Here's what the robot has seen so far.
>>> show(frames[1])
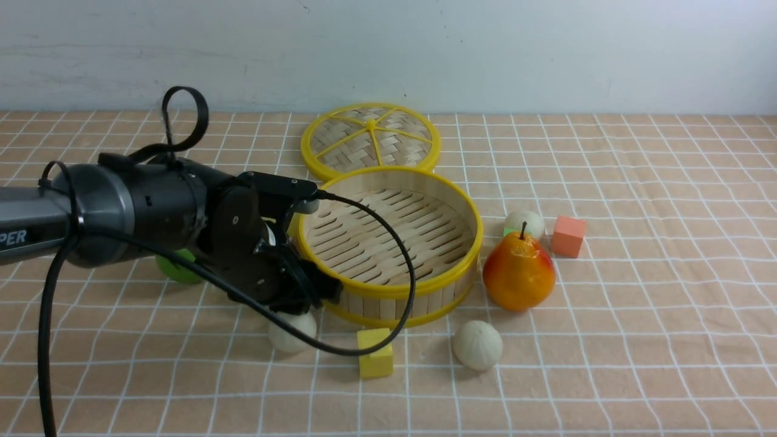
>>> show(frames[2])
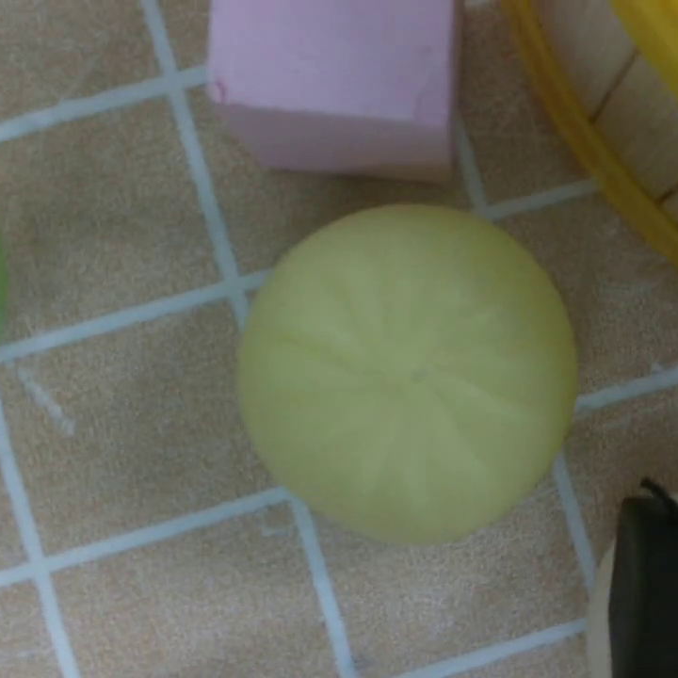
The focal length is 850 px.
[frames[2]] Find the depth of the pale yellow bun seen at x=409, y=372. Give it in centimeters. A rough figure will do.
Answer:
about 12 cm
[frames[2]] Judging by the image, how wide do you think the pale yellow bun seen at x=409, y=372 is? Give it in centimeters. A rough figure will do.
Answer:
about 5 cm
